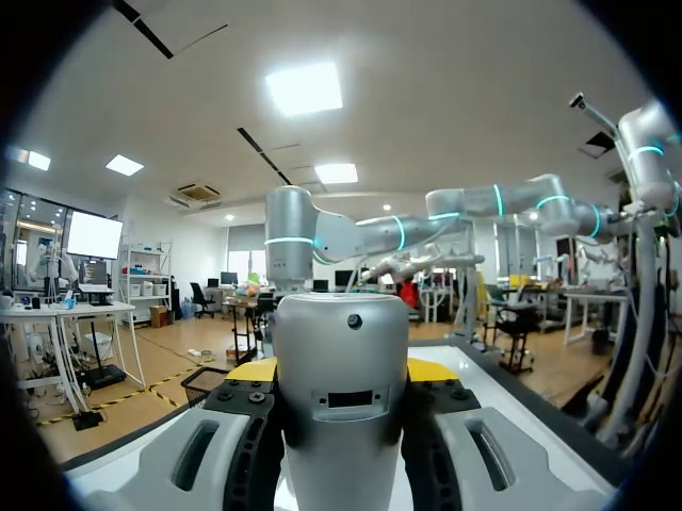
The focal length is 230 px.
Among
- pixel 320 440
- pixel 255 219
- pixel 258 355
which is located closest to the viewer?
pixel 320 440

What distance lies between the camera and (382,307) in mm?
75

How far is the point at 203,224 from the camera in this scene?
4.814 metres

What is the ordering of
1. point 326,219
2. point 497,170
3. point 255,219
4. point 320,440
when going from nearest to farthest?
point 320,440 < point 326,219 < point 497,170 < point 255,219

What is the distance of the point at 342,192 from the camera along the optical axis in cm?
408.7

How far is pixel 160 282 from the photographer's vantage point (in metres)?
3.586

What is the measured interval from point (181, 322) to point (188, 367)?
2529mm

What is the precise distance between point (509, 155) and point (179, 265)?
6.581 meters

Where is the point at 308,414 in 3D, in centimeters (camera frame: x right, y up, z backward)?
(-1.4, -5.4, -6.7)

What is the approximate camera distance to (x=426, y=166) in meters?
3.027

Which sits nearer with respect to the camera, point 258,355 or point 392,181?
point 258,355

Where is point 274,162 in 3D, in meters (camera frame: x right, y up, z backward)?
(-1.019, 1.438, -2.860)

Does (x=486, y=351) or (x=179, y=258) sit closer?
(x=486, y=351)

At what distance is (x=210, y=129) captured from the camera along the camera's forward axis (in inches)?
72.41

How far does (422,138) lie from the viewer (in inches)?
92.24

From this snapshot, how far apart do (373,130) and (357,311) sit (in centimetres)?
267.5

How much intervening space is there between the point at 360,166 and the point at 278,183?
1.460 metres

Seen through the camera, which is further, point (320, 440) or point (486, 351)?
point (486, 351)

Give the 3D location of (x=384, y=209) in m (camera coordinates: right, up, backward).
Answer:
(0.818, 1.176, -4.738)

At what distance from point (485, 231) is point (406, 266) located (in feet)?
12.271

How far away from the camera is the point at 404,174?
3.325 metres

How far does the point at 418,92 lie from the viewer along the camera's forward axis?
1.555 m

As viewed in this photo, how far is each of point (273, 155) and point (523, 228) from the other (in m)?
5.037
